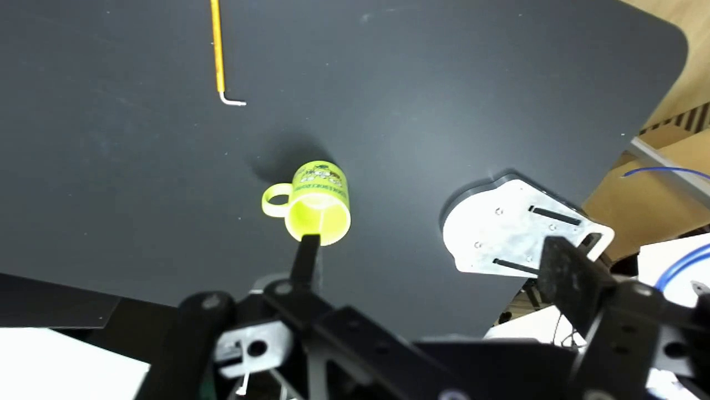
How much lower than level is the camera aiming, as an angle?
57 deg

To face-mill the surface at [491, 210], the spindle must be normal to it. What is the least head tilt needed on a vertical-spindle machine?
0 deg

